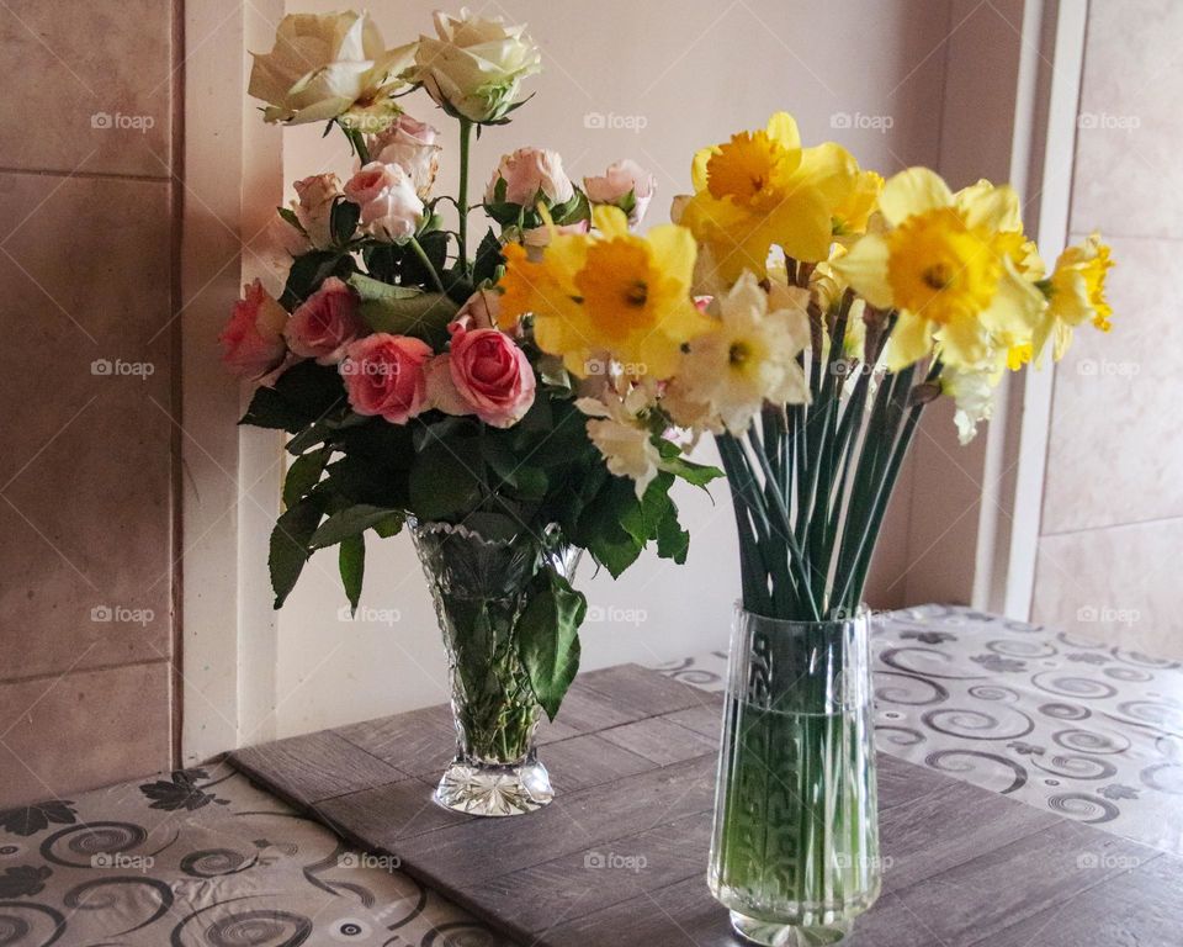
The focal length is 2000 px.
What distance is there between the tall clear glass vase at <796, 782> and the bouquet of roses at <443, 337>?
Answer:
38.6 centimeters
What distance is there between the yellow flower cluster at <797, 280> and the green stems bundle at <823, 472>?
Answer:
11.6 centimeters
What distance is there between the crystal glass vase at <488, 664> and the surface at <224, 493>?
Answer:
26.2 centimeters
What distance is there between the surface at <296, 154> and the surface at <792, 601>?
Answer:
60.5 centimeters
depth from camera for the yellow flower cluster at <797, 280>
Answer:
117.7 centimeters
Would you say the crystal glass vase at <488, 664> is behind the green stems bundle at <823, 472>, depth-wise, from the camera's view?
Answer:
Yes
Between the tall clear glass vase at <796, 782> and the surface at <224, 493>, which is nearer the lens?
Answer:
The tall clear glass vase at <796, 782>
